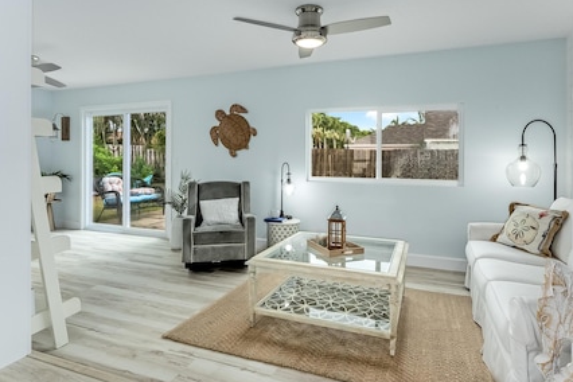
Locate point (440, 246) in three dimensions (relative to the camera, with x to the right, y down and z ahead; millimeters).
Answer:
(1745, 613, 3857)

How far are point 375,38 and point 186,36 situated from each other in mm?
1911

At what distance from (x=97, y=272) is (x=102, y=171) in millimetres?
2758

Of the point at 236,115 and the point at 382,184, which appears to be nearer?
the point at 382,184

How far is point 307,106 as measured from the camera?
4408 mm

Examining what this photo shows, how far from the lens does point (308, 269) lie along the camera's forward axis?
238 cm

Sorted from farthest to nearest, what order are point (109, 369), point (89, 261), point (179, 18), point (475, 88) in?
point (89, 261), point (475, 88), point (179, 18), point (109, 369)

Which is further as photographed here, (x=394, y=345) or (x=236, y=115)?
(x=236, y=115)

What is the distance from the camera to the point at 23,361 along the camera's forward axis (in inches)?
78.7

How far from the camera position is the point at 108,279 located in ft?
12.0

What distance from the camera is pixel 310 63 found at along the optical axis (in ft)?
14.1

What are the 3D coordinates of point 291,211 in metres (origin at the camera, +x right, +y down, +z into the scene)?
(0.08, 0.26, 4.61)

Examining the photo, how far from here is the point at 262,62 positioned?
4.27 meters

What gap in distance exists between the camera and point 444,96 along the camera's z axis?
372cm

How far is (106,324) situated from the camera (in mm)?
2623

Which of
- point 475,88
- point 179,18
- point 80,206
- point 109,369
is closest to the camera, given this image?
point 109,369

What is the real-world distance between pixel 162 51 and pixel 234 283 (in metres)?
2.70

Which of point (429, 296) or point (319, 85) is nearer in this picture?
point (429, 296)

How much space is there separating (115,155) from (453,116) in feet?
17.4

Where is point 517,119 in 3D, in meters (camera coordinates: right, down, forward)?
(2.43, -0.76, 3.44)

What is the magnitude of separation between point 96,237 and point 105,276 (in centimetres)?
211

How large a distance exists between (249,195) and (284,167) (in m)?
0.62

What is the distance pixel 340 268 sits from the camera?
2.33m
